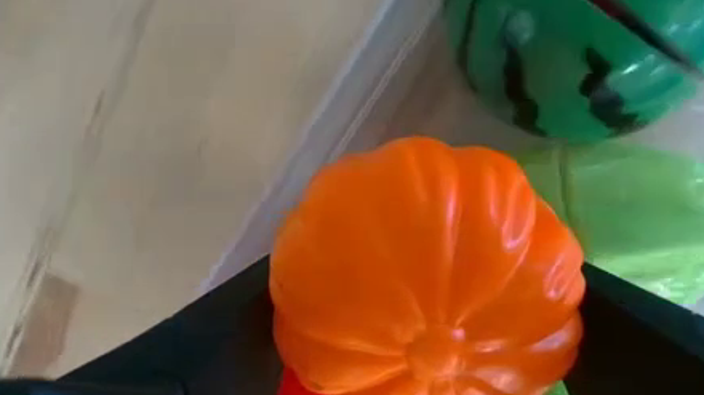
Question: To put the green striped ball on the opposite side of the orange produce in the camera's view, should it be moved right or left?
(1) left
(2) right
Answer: (1) left

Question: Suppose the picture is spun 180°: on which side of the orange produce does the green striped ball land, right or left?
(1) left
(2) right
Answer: (1) left

